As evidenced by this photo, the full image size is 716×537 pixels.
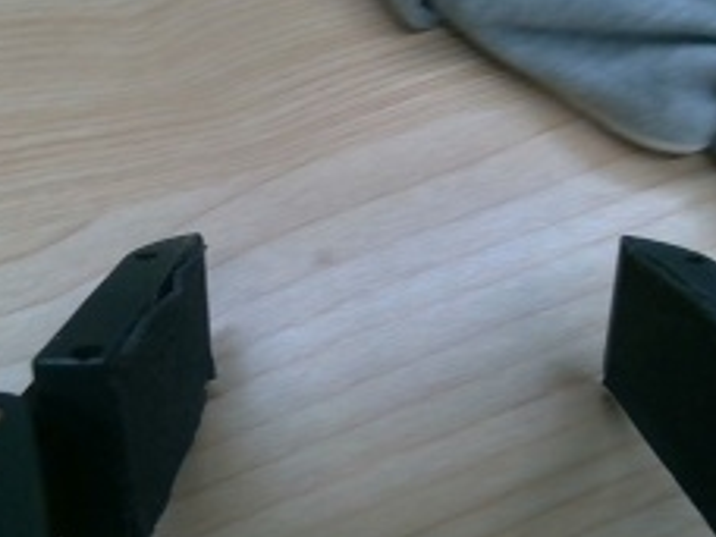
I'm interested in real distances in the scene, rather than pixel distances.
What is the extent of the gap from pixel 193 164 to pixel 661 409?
0.087 m

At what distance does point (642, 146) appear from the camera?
13.2cm

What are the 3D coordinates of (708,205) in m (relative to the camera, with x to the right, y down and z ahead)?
(0.064, -0.012, 0.126)

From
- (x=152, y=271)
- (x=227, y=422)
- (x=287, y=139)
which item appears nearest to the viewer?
(x=152, y=271)

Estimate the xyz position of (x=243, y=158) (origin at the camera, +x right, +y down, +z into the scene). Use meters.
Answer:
(-0.022, -0.021, 0.127)

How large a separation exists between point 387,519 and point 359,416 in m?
0.015

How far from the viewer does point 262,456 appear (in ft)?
0.335

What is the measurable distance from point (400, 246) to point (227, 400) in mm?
39

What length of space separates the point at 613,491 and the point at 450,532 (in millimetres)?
25

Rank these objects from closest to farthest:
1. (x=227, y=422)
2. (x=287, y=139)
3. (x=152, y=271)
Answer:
(x=152, y=271) → (x=227, y=422) → (x=287, y=139)

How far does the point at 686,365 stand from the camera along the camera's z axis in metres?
0.077

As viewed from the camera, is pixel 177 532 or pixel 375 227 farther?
pixel 375 227

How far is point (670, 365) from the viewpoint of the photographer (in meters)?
0.080

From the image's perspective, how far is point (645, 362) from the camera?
0.085 m

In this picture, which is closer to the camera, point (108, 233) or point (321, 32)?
point (108, 233)

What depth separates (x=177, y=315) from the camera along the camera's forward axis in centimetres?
7.9

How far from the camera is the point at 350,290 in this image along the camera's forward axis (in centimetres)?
11.5

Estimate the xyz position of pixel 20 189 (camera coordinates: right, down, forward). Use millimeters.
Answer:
(-61, -14, 122)

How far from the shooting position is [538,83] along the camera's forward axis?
13.5 cm

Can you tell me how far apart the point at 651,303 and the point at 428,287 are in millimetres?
40

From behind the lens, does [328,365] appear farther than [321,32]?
No

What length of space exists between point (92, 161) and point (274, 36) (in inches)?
1.81

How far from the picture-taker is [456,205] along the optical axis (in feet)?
0.406
